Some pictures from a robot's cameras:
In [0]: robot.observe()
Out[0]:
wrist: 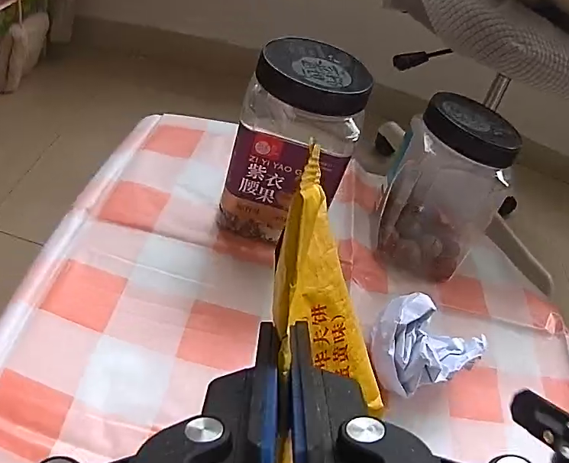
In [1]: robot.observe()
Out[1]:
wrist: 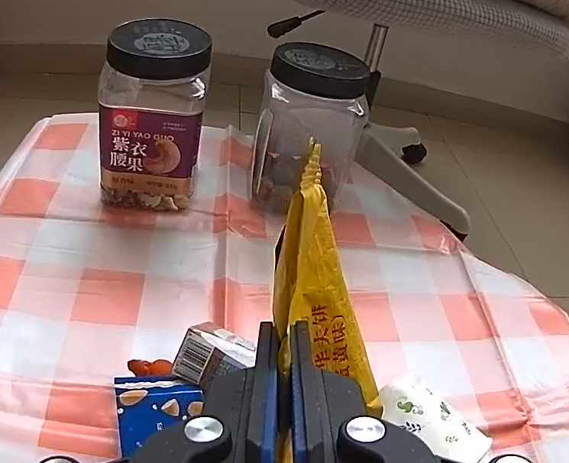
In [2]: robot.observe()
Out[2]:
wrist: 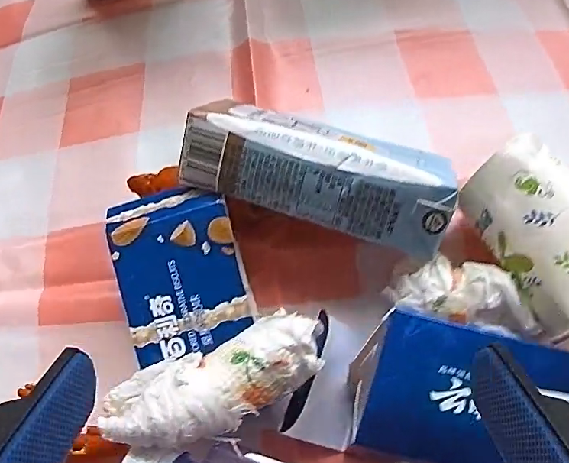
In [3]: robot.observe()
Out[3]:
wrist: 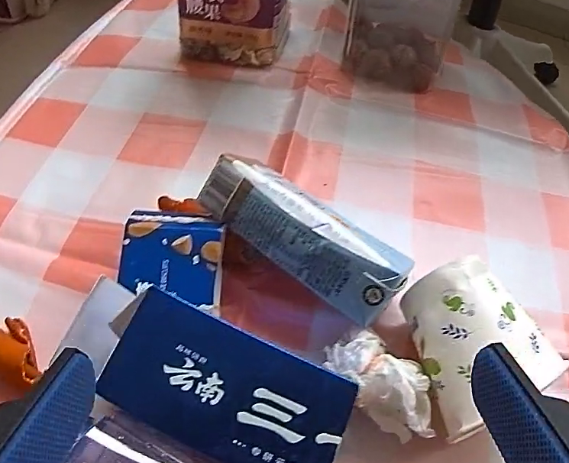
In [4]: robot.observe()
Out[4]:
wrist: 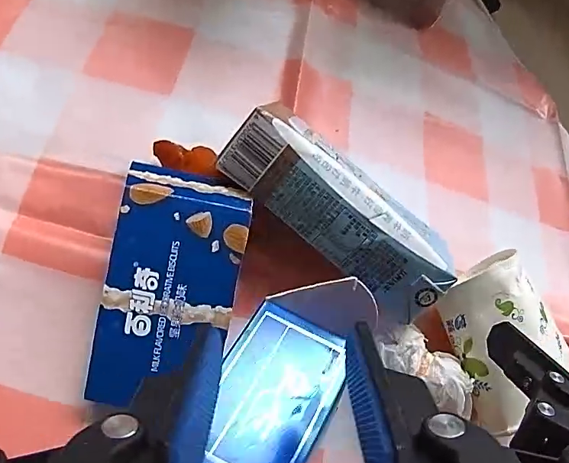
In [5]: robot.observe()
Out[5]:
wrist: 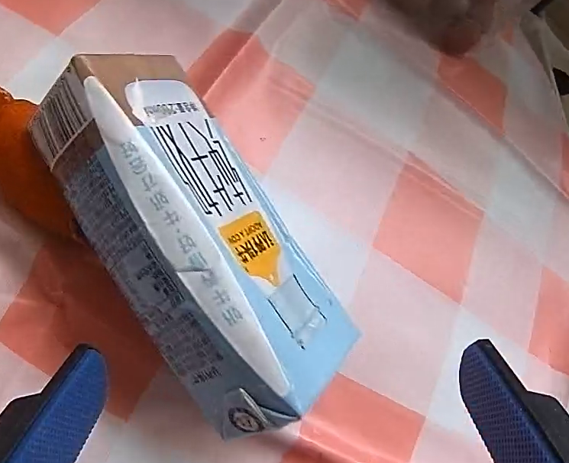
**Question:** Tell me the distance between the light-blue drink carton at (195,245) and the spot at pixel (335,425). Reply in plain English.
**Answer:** Just about 0.101 m.

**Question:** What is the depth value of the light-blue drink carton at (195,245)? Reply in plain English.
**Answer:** 0.116 m, roughly.

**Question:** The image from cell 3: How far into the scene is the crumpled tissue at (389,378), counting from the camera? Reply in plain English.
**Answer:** It's about 0.207 m away.

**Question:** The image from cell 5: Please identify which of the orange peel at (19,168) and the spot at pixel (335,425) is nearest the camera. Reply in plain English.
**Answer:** That's the orange peel at (19,168).

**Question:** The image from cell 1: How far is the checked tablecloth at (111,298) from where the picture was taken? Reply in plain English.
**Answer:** The checked tablecloth at (111,298) sits about 0.372 m away.

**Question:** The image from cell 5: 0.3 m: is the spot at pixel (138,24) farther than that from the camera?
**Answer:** nope

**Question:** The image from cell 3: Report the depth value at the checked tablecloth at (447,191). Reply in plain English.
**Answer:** 0.338 m from the camera.

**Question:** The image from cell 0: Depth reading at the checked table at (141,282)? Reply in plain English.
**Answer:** Depth: 0.373 m.

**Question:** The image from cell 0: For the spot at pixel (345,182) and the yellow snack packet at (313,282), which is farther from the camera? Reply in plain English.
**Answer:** the spot at pixel (345,182)

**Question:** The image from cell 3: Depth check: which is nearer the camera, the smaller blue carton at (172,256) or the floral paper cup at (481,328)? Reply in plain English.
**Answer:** Should be the floral paper cup.

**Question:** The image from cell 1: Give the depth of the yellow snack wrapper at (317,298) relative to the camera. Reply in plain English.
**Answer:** Depth: 0.129 m.

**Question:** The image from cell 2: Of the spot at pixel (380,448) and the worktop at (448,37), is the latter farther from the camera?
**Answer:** yep

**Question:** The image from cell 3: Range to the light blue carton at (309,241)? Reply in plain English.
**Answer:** I'd estimate 0.240 m.

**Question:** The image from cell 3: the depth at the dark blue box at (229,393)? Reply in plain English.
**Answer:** That's 0.187 m.

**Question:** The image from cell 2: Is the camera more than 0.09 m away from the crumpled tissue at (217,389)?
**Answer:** yep

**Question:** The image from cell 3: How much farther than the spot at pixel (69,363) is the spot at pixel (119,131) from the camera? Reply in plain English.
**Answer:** 0.262 m more distance.

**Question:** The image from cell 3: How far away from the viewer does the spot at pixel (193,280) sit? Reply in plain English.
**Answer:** Somewhere near 0.246 m.

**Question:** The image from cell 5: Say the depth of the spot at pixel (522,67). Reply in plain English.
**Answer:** Close to 0.313 m.

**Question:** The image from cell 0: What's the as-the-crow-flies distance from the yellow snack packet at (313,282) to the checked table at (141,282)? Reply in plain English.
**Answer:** roughly 0.273 m

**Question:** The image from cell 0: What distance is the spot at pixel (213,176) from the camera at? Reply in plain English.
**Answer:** Close to 0.488 m.

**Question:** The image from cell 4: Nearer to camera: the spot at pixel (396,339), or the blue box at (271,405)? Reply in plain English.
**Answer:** Going with the blue box at (271,405).

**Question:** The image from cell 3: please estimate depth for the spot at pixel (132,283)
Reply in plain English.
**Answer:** Approximately 0.243 m.

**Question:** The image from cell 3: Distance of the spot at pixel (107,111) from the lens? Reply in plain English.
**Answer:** 0.373 m.

